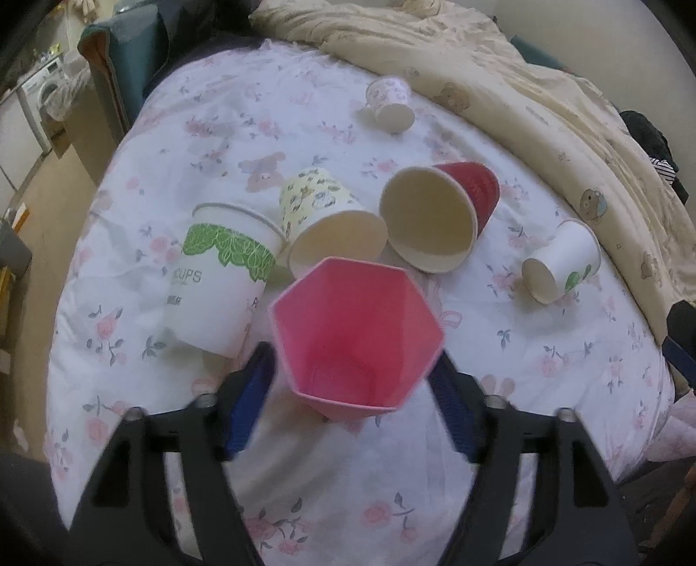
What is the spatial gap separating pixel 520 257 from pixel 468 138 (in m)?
0.205

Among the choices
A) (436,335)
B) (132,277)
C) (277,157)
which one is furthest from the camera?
(277,157)

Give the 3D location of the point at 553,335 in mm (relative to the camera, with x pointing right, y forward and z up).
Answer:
(210, 212, -58)

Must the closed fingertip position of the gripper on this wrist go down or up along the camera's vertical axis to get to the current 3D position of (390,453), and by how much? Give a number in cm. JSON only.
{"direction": "down", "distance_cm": 8.3}

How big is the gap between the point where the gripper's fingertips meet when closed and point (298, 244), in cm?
7.0

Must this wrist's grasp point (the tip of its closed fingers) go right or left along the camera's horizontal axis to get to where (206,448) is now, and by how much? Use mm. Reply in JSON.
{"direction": "left", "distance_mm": 36}

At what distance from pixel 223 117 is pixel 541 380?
484mm

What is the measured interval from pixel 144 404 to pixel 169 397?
0.88 inches

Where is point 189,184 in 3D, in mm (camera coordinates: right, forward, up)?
(-167, 230, 98)

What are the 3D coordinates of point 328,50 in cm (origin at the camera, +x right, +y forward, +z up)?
(-5.1, 46.7, 54.8)

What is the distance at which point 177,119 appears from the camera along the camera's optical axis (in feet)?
0.881

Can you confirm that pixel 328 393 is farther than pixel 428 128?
No

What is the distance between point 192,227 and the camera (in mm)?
142

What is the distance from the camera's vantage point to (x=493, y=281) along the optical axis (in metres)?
0.234

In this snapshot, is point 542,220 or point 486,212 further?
point 542,220

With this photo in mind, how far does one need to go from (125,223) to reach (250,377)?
8.93 inches

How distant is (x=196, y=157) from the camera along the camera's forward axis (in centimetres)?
25.0

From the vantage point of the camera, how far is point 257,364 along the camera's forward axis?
0.090m

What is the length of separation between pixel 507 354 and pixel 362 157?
10.18 inches

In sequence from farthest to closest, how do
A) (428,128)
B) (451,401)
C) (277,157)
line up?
(428,128) → (277,157) → (451,401)

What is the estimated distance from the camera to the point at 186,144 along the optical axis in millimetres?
257

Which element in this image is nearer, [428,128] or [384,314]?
[384,314]

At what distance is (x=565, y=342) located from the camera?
20.9 centimetres

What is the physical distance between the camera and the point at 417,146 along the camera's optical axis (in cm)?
32.6

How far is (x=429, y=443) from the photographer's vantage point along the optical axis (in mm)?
158

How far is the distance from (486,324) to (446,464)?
123 mm

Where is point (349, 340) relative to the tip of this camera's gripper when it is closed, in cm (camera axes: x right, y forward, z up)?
(0.0, 1.5, 0.1)
